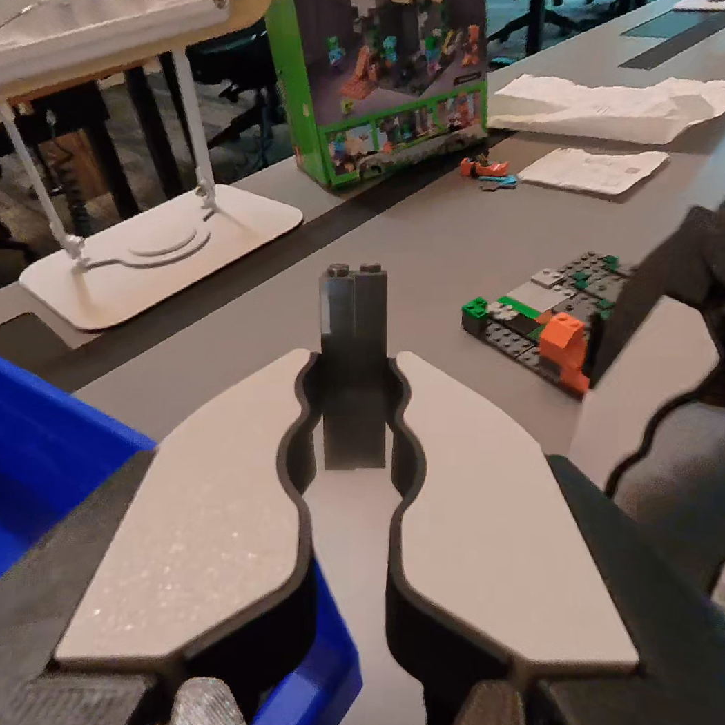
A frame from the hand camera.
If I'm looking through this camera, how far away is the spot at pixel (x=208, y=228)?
Roughly 521mm from the viewpoint.

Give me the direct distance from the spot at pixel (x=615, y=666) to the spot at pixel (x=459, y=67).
That's roughly 603mm.

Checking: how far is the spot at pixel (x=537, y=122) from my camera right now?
Its depth is about 595mm.

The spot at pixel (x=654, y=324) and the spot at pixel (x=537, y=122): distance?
Roughly 469mm.

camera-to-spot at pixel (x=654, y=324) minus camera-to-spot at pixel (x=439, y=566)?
The spot at pixel (x=654, y=324) is 123mm farther back.

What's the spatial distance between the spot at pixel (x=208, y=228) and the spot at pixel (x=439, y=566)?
Estimated: 496mm.

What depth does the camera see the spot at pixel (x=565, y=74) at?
Somewhere near 806mm.

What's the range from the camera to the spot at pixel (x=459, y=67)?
Roughly 568mm from the viewpoint.

